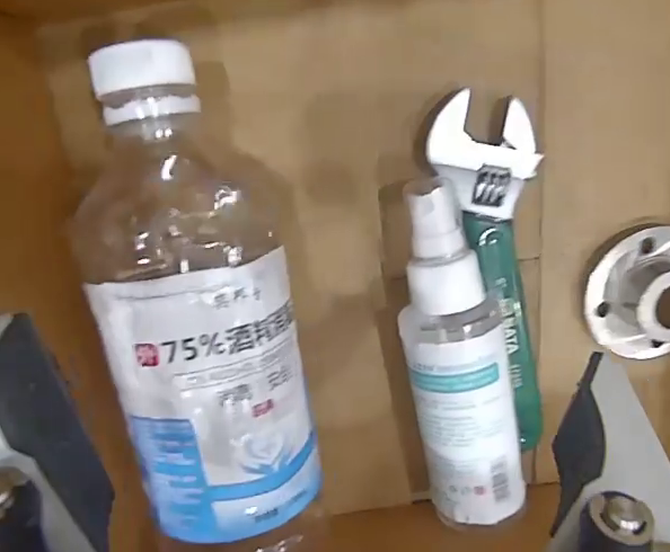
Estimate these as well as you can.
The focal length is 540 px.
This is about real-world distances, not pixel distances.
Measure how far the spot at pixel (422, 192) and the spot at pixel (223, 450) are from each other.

0.109 m

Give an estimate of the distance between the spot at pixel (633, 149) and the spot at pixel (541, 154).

0.040 m

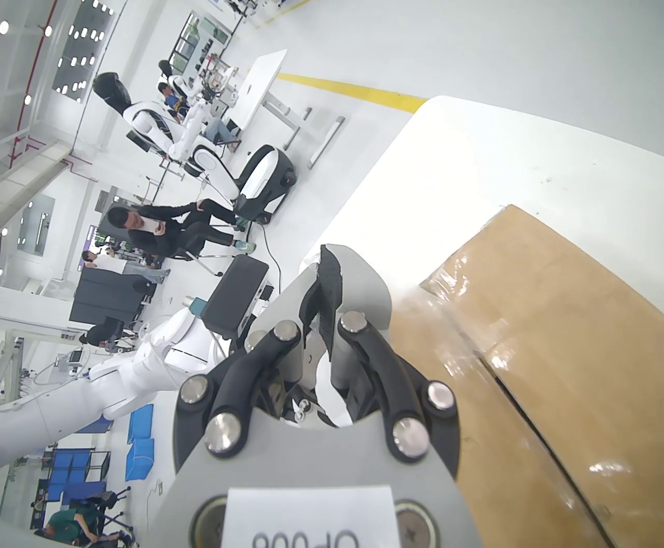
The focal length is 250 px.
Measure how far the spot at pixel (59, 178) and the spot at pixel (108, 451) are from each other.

5.958 m

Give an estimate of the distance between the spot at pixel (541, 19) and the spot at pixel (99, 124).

7.851 m

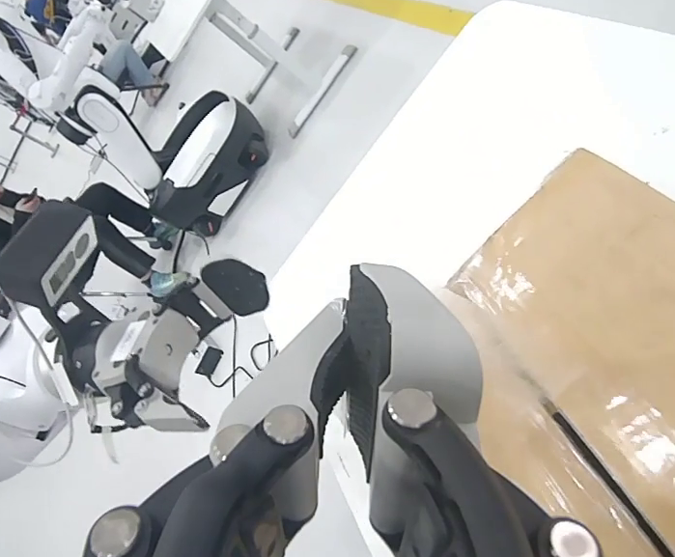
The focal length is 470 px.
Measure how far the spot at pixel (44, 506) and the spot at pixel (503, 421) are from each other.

3.407 m

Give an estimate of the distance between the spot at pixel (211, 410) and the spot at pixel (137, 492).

0.616 m

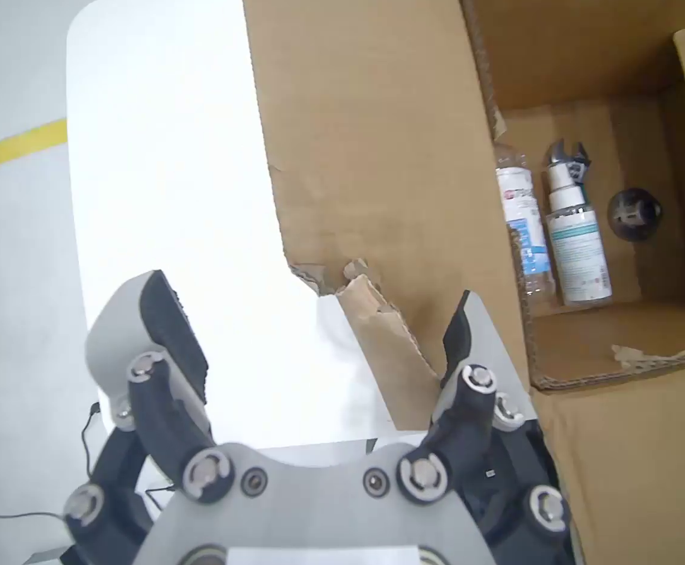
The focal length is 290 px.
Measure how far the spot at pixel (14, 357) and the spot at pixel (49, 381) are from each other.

0.191 m

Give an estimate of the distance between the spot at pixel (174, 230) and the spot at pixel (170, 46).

0.227 m

